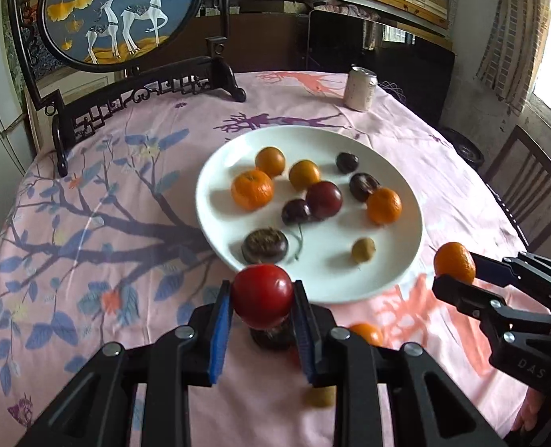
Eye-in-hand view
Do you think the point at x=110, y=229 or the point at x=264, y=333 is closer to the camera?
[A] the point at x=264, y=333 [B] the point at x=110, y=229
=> [A]
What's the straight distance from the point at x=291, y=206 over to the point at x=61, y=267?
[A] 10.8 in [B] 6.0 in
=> [A]
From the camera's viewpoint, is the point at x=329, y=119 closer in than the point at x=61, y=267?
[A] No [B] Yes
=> [A]
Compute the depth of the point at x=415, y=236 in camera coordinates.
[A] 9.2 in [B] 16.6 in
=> [A]
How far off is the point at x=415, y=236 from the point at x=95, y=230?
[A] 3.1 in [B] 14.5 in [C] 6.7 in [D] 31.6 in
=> [B]
